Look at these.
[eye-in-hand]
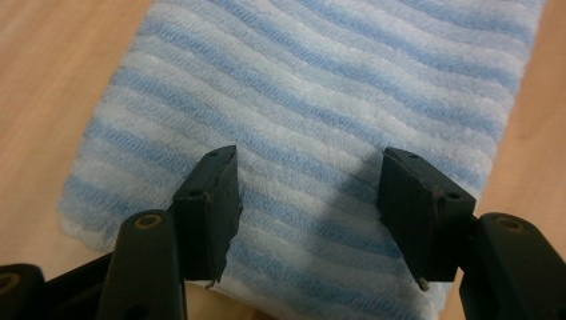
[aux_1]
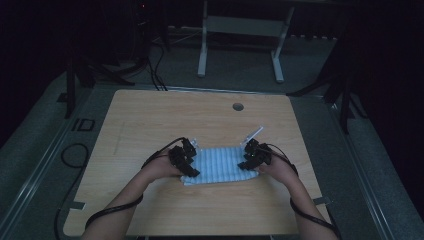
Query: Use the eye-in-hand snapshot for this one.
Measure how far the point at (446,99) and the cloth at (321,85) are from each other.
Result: 5.0 centimeters
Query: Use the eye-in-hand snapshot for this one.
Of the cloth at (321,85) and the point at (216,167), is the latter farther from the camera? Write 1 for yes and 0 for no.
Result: 0
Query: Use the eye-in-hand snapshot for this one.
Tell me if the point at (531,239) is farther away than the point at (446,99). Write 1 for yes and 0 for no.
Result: 0
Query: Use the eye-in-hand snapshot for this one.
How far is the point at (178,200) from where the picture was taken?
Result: 7.0 centimeters
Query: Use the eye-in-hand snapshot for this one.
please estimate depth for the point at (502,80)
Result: 12.9 centimeters
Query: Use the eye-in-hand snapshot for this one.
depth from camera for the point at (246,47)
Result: 10.7 centimeters
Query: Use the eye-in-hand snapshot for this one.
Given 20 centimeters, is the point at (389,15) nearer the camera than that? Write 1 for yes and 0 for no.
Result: 1
